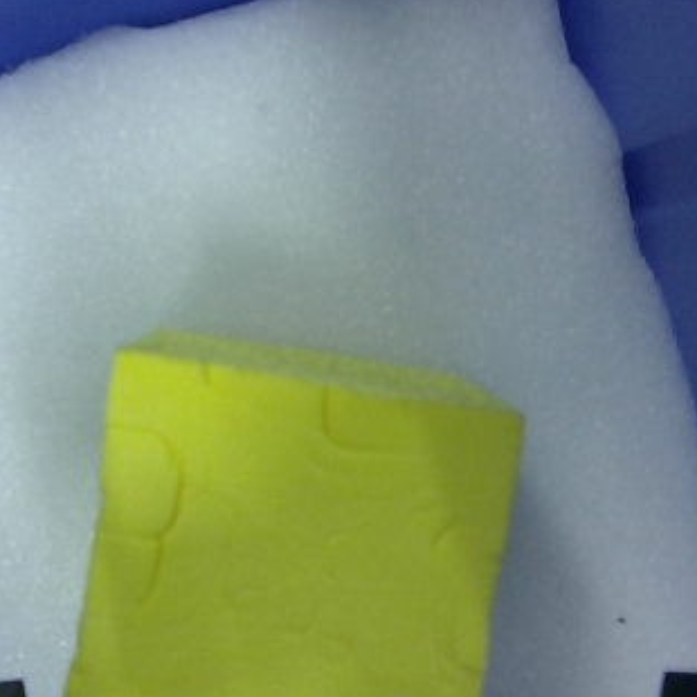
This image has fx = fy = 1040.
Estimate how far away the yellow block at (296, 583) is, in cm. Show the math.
Actual size: about 6.0 cm
Edges: (93, 553), (491, 613)
Size in pixels = sqrt((491 - 93)^2 + (613 - 553)^2) = 402 px
Distance = focal length * actual size / size in pixels = 1040 * 6.0 / 402 = 15.5 cm
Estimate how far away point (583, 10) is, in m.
0.203
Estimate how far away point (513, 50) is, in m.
0.211
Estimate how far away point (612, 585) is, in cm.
21.6
